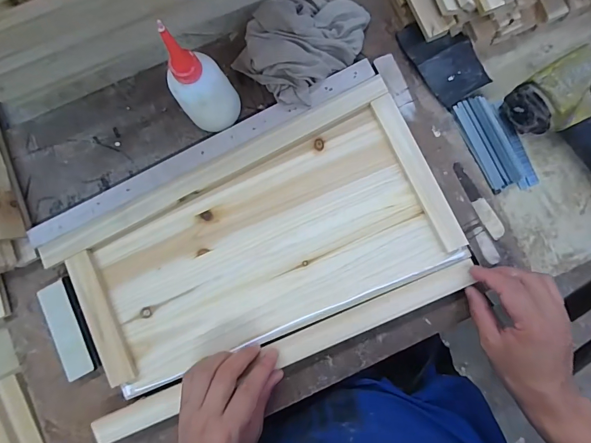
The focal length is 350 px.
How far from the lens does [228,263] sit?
0.422m

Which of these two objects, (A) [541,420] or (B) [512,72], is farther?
(B) [512,72]

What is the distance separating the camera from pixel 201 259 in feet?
1.394

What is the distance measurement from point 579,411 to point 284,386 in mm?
294

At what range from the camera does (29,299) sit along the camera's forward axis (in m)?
0.437

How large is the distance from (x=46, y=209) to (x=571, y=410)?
614 millimetres

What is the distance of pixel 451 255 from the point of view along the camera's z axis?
40.5cm

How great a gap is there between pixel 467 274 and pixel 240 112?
33.4cm

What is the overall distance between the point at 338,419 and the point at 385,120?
0.352 m

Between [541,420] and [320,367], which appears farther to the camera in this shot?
[320,367]

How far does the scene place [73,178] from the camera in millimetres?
458

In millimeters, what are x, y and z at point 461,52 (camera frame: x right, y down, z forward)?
(207, -210, 430)

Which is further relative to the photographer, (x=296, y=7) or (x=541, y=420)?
(x=296, y=7)

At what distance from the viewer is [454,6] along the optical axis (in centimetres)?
39.9

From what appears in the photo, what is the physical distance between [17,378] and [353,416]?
1.292ft

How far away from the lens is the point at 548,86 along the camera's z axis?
0.380m

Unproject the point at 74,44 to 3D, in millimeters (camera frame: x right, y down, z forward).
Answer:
(-255, -206, 428)

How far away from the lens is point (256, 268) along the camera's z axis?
41.8cm

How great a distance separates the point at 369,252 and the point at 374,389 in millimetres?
171

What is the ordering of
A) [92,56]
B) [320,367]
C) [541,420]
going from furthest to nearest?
[92,56]
[320,367]
[541,420]

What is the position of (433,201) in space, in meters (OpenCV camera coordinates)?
(0.164, -0.023, 0.410)

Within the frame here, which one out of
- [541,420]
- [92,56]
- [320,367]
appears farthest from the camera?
[92,56]

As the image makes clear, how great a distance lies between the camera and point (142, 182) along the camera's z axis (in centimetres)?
44.0
